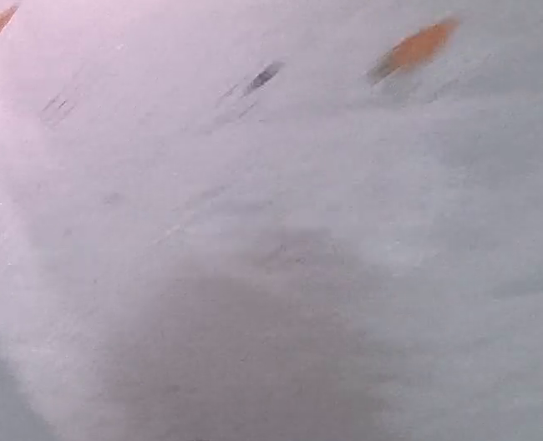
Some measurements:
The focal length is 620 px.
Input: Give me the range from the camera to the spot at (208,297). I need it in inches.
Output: ~16.5 inches.
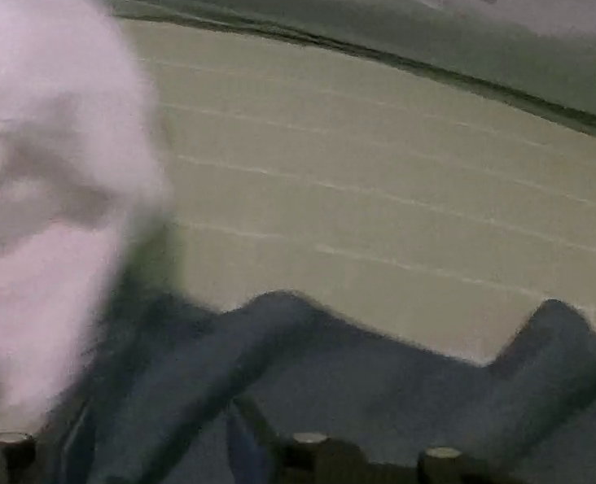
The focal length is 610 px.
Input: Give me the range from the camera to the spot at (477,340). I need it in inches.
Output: ~10.5 inches.
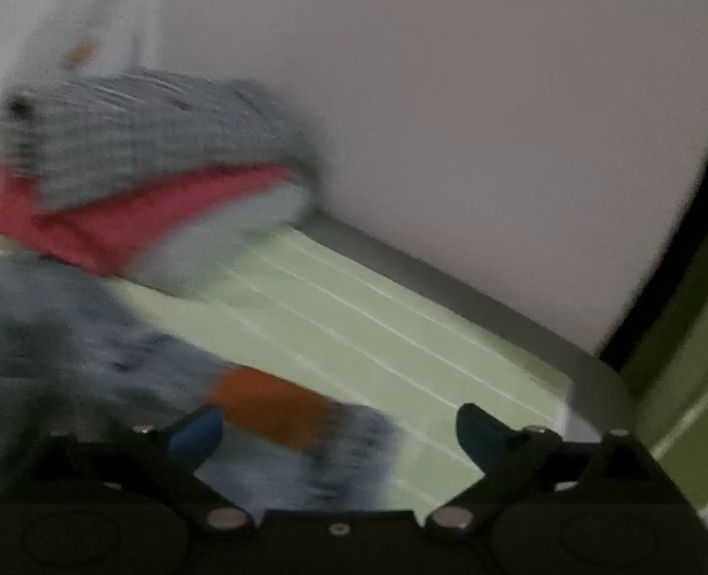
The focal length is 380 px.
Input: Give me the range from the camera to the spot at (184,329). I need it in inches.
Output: ~9.5 inches.
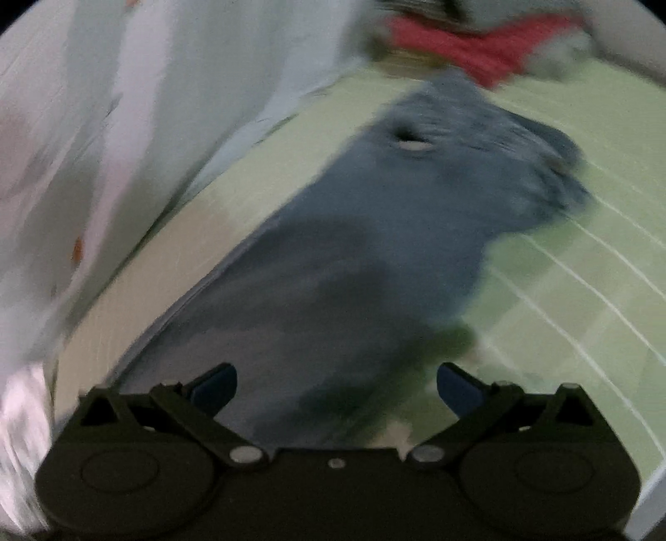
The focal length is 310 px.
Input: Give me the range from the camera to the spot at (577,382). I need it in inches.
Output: ~5.5 inches.
